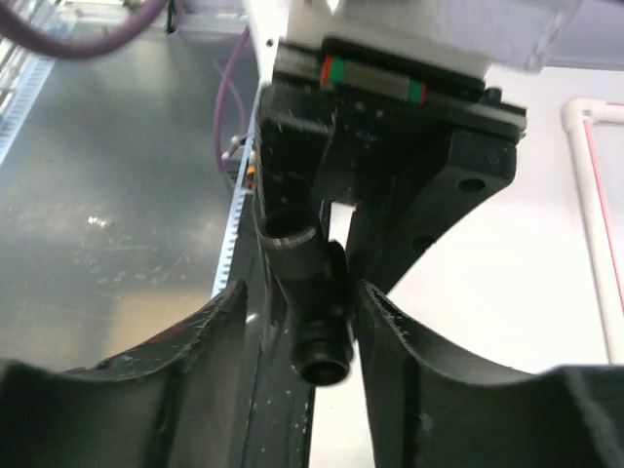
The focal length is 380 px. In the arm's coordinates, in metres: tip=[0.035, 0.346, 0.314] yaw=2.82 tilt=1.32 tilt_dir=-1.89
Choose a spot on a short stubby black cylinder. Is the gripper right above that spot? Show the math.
Short stubby black cylinder: pixel (308, 265)
Spot straight below the gripper: (302, 289)
Offset right in the image ≈ 0.003 m
Offset up in the image ≈ -0.001 m
Image right, in the arm's axes = (cos(yaw), sin(yaw)) = (cos(2.82), sin(2.82)) = (-0.949, 0.316)
Image up, in the arm's axes = (-sin(yaw), cos(yaw)) = (-0.316, -0.949)
Move = offset right · image right + offset up · image up = 0.003 · (-0.949, 0.316) + (-0.001) · (-0.316, -0.949) = (-0.003, 0.002) m
Target = tip + move = (0.035, 0.346) + (-0.003, 0.002) = (0.032, 0.348) m
Distance to move = √((-0.003)² + 0.002²) = 0.004 m
Lined up (within 0.02 m)? 0.004 < 0.02, so yes
